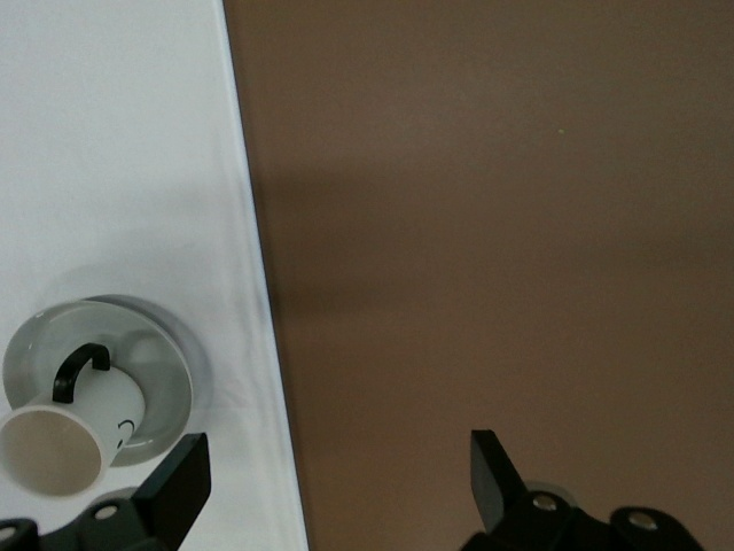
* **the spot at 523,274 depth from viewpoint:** 43 cm
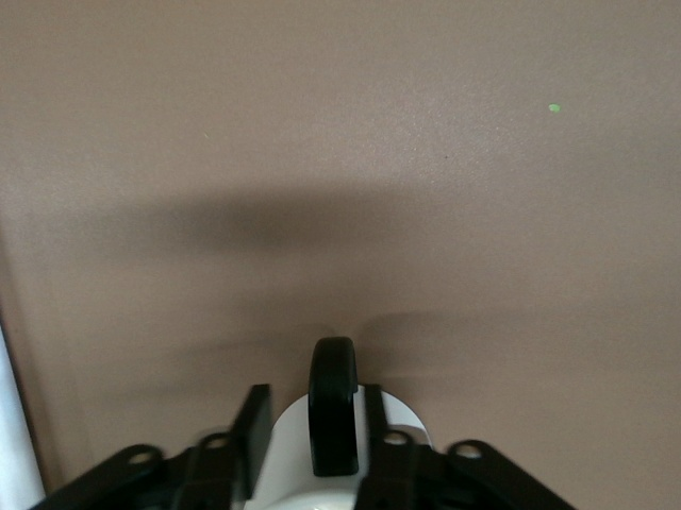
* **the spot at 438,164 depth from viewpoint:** 19 cm
